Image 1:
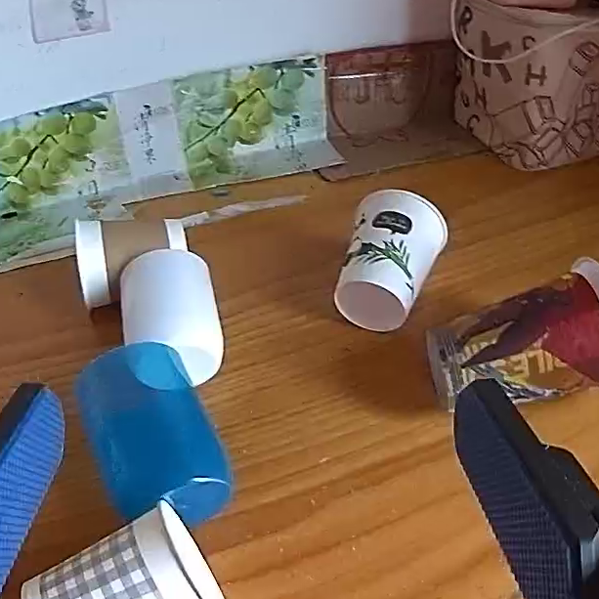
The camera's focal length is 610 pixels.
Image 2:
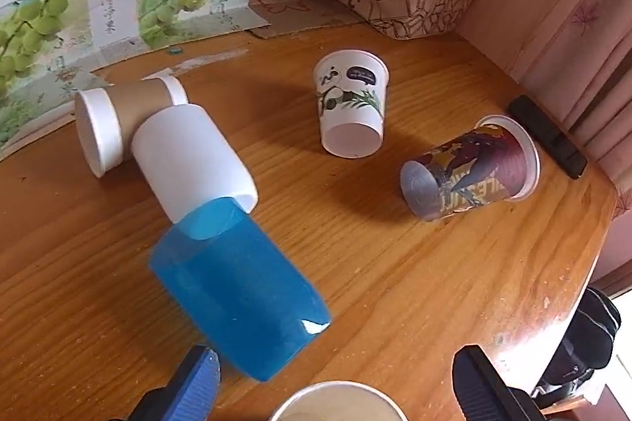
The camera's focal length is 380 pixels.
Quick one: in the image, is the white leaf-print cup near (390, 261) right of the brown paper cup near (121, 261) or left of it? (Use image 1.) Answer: right
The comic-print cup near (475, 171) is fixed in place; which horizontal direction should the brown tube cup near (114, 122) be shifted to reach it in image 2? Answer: right
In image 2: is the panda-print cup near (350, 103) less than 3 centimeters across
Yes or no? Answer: no
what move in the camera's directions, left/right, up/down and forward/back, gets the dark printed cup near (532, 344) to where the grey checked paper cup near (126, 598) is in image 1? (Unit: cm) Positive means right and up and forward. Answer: (-21.3, -9.4, -9.5)
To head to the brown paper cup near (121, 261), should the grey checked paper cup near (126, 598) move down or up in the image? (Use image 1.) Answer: up
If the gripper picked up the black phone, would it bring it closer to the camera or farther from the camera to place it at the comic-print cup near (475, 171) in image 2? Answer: closer
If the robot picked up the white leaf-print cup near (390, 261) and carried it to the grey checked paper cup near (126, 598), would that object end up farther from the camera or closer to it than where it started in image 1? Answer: closer
